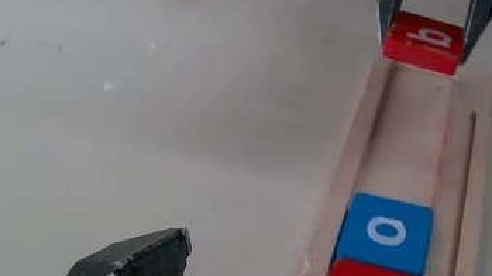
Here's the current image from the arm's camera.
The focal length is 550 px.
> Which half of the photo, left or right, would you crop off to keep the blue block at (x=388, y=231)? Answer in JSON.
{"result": "left"}
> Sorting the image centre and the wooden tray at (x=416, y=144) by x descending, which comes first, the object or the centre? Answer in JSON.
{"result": "the object"}
